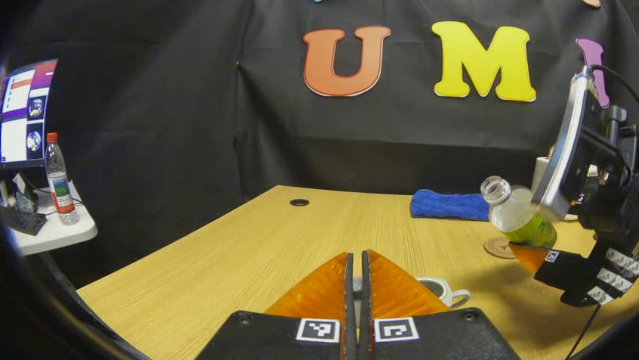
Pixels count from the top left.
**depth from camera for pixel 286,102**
About 0.815 meters.

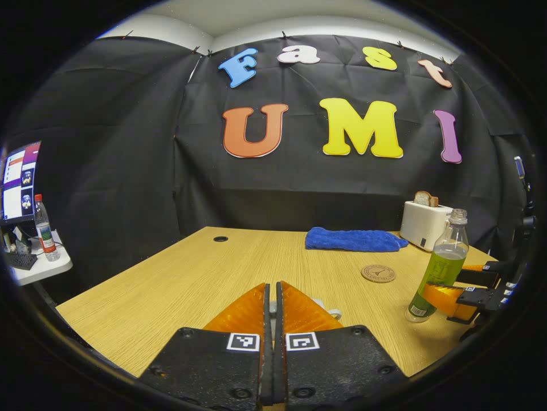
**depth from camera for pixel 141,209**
About 0.689 meters.

